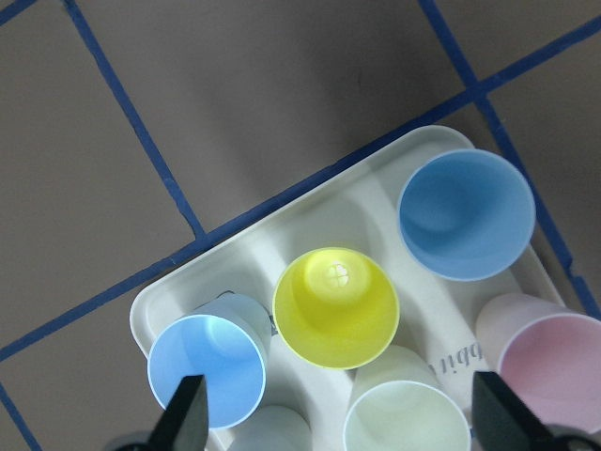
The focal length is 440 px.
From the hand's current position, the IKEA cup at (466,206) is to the right.
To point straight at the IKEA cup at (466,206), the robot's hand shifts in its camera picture up.
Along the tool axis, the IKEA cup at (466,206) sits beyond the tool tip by 0.16 m.
